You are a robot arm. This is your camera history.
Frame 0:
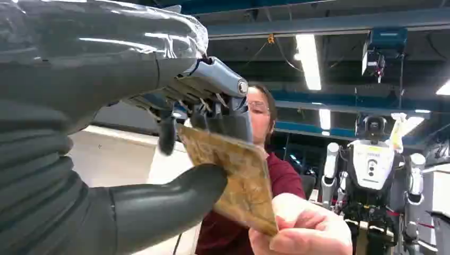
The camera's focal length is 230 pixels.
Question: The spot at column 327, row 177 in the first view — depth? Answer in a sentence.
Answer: The range from the camera to the spot at column 327, row 177 in the first view is 205 cm.

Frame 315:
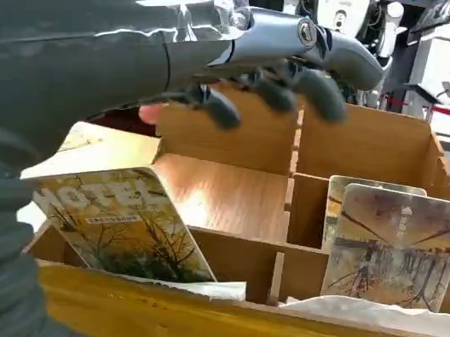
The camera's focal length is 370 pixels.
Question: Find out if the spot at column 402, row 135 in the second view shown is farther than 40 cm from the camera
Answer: No.

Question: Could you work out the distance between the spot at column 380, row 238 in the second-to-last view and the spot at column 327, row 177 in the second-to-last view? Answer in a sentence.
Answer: The estimated distance from the spot at column 327, row 177 in the second-to-last view to the spot at column 380, row 238 in the second-to-last view is 58 cm.

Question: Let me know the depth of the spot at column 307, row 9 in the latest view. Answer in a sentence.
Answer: From where the picture was taken, the spot at column 307, row 9 in the latest view is about 215 cm away.

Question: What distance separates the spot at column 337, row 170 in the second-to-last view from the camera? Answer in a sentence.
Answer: The spot at column 337, row 170 in the second-to-last view appears at a camera distance of 207 cm.

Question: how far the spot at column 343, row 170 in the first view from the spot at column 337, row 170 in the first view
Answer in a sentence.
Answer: The segment joining the spot at column 343, row 170 in the first view and the spot at column 337, row 170 in the first view has a length of 6 cm.

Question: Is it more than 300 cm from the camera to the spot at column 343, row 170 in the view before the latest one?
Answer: No.

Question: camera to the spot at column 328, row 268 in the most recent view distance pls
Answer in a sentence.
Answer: From the look of it, the spot at column 328, row 268 in the most recent view is 13 cm from the camera.

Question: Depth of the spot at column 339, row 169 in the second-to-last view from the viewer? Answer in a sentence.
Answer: The distance between the camera and the spot at column 339, row 169 in the second-to-last view comes out to 209 cm.

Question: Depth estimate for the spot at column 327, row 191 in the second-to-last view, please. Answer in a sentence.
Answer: The spot at column 327, row 191 in the second-to-last view appears at a camera distance of 202 cm.

